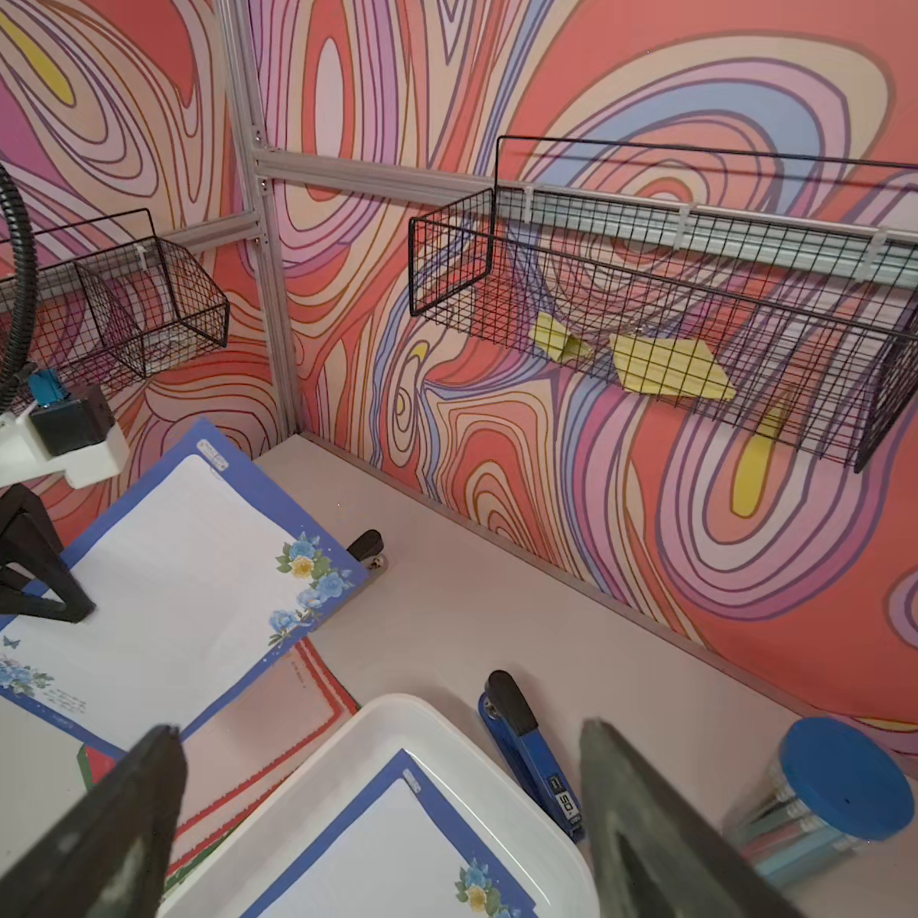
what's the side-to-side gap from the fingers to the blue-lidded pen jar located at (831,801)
28.5 cm to the right, approximately.
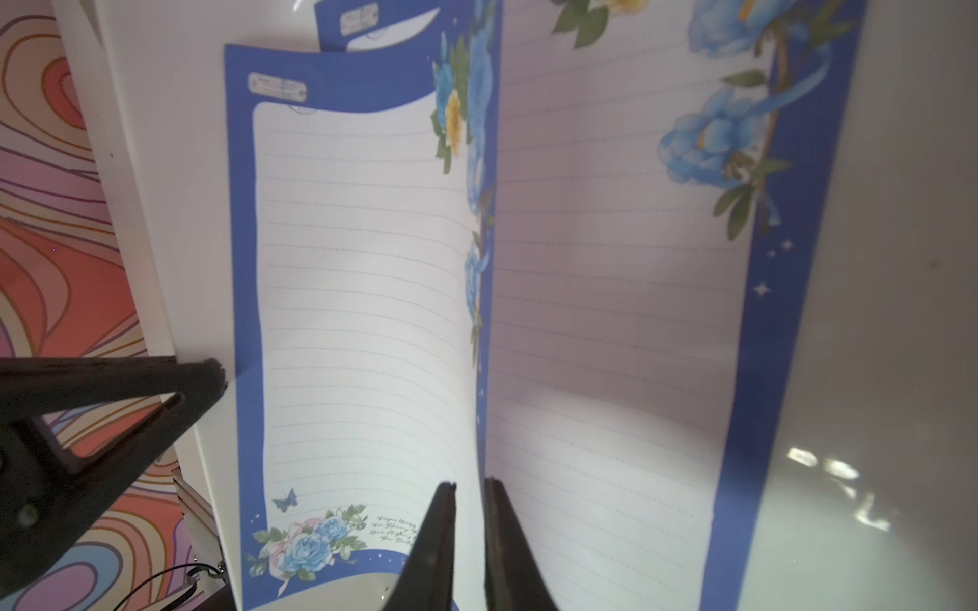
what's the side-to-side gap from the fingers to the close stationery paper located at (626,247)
4.5 cm to the right, approximately.
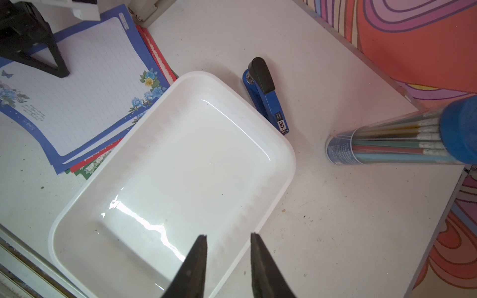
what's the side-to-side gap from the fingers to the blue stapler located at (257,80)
4.8 cm to the right, approximately.
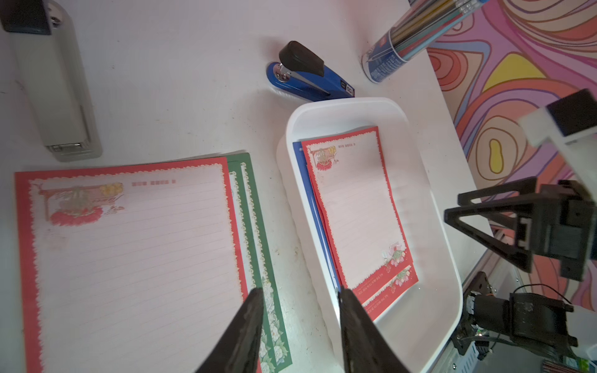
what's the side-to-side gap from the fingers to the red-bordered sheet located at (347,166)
8.2 cm to the right, approximately.
